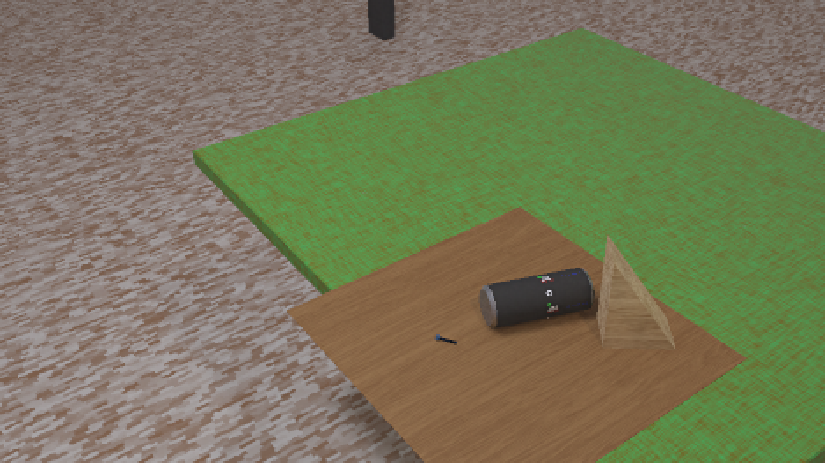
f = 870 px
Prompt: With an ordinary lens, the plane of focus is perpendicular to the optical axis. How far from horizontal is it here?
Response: 55 degrees

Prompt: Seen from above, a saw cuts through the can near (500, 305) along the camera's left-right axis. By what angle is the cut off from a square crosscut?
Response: 75 degrees

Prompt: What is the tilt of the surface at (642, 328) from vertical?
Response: 0 degrees

